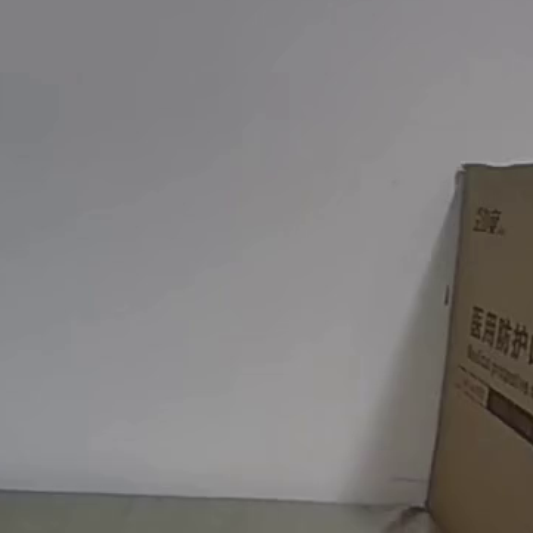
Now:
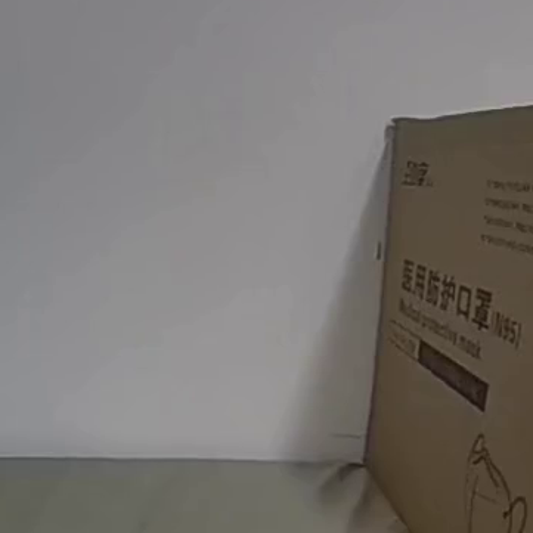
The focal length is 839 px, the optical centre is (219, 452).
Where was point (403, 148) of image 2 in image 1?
[474, 194]
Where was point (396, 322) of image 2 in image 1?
[464, 368]
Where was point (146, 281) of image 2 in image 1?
[216, 320]
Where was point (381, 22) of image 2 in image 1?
[453, 68]
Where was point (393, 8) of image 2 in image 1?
[465, 53]
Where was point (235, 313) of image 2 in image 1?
[303, 355]
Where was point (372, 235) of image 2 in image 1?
[441, 280]
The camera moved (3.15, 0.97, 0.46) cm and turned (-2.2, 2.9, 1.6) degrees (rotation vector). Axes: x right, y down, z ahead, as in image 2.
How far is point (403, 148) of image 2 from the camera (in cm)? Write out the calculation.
Same point in image 1: (474, 194)
Lens distortion: too large to triangulate
Depth ≈ 104.5 cm
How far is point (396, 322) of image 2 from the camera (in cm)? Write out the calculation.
Same point in image 1: (464, 368)
Lens distortion: too large to triangulate
Depth ≈ 108.1 cm
